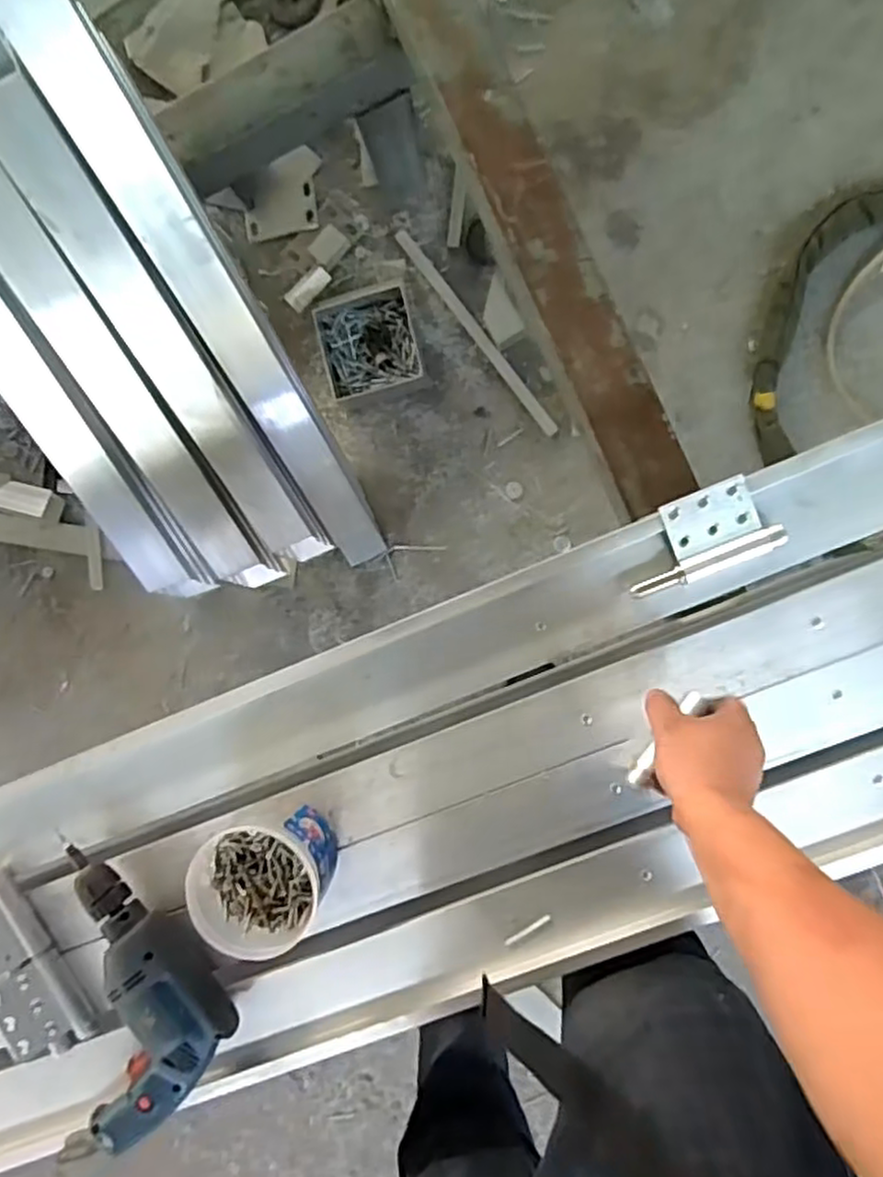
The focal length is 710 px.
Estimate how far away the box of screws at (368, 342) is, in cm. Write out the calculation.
Endpoints: (353, 291), (378, 393)
True size ≈ 17.6 cm
Apparent size = √((378 − 353)² + (393 − 291)²) = 105 px
Distance = focal length × true size / apparent size = 710 × 17.6 / 105 = 119.0 cm
